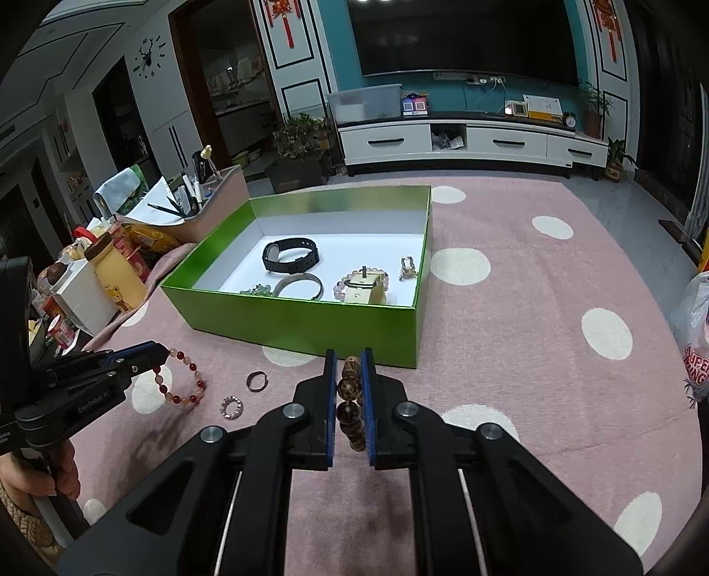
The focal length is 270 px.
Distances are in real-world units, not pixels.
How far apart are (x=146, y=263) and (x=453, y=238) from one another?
1.945ft

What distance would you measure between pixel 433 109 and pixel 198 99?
2.130 meters

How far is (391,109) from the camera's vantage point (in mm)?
1479

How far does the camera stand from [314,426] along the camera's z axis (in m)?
0.071

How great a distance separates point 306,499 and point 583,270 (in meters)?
0.376

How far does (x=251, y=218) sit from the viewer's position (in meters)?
0.403

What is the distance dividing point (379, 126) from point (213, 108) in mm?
1846

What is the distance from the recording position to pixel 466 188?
43.6 centimetres

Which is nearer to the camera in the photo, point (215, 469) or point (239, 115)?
point (215, 469)

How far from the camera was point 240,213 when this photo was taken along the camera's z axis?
14.94 inches

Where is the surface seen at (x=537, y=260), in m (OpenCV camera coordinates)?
(0.229, -0.033, 0.277)

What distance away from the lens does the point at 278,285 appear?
321 mm

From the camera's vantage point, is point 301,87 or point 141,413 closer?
point 141,413

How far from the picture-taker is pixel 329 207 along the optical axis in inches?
14.39

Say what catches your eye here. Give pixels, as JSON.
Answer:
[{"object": "red bead bracelet", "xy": [179, 379]}]

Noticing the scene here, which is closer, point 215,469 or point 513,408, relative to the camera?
point 215,469

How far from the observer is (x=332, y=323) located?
199mm

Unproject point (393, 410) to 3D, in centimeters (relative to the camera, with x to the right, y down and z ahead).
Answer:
(1.3, 3.7, 7.5)
